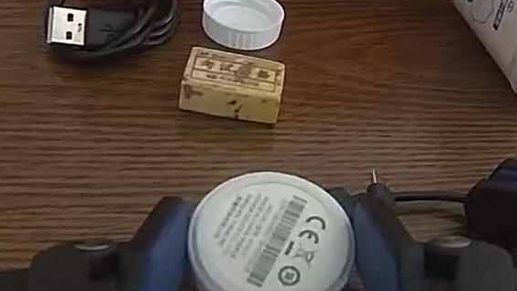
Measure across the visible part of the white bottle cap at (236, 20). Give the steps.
Actual size ~ 3.1 cm
Endpoints: (202, 20), (284, 20)
Size in pixels = 284 - 202 = 82 px
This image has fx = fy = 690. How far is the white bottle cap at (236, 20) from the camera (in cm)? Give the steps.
Distance = focal length * actual size / size in pixels = 690 * 3.1 / 82 = 26.1 cm
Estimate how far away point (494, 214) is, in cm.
17.5
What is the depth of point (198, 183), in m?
0.192
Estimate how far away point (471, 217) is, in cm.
18.1
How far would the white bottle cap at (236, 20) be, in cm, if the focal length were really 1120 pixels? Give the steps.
Distance = focal length * actual size / size in pixels = 1120 * 3.1 / 82 = 42.3 cm
